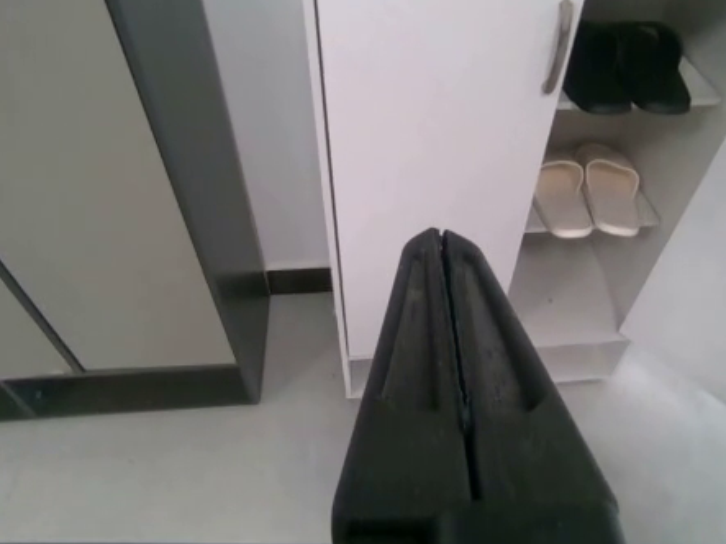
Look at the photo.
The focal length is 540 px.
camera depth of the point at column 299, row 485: 1038 millimeters
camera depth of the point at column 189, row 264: 804 millimeters
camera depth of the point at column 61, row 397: 1093 millimeters
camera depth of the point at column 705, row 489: 992 millimeters
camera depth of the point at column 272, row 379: 1179 millimeters
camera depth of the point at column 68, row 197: 708 millimeters
